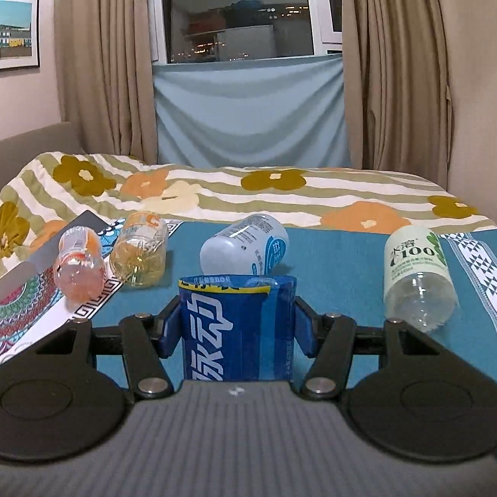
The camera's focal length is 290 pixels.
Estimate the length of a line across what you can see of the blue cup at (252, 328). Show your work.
Real size ≈ 4.9 cm
Edge pixels: (180, 328), (294, 328)
Size in the image = 294 − 180 = 114 px
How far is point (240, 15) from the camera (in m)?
1.265
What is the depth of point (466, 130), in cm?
89.8
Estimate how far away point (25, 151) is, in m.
1.100
